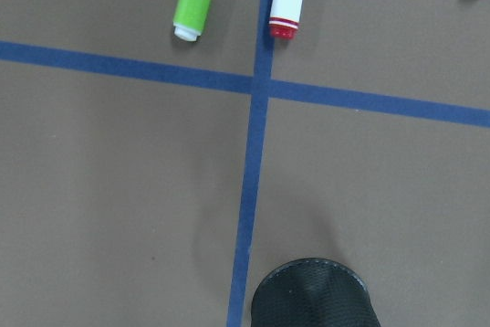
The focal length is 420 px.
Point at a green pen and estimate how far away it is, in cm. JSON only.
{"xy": [189, 22], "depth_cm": 22.1}
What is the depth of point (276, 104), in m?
0.25
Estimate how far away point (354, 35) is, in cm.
23.7
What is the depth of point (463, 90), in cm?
24.8
